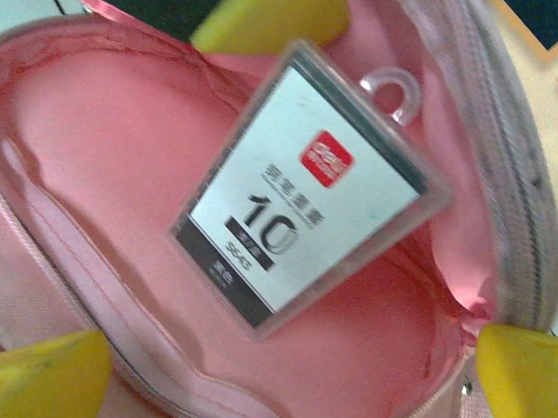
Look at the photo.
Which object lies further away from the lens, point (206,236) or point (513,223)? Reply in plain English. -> Comparing point (513,223) and point (206,236), the more distant object is point (206,236).
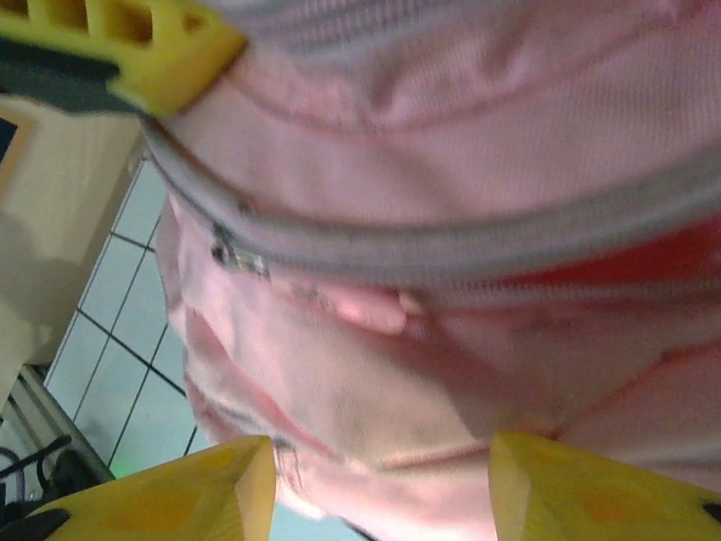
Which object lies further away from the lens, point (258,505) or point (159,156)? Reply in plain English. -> Comparing point (159,156) and point (258,505), the more distant object is point (159,156).
